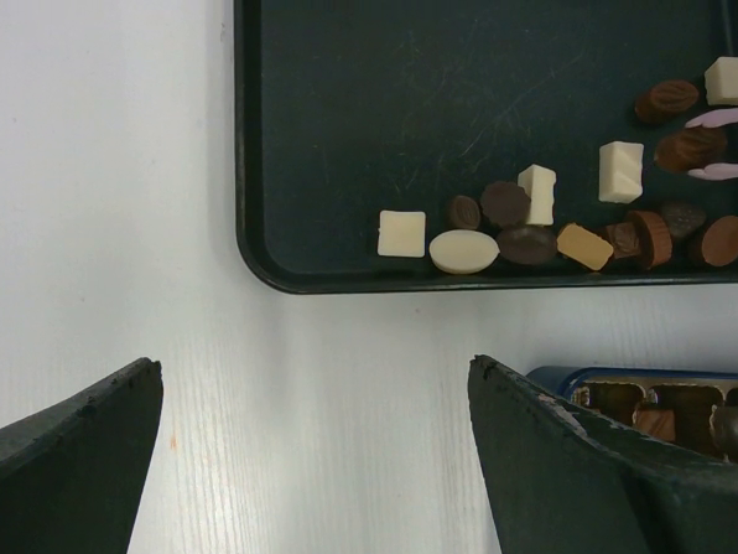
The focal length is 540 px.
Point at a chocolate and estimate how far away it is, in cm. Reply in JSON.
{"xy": [529, 241], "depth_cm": 31.7}
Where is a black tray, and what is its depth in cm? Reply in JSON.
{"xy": [409, 98], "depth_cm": 34.5}
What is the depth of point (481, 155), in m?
0.342
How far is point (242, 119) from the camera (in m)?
0.317
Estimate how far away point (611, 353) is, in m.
0.331
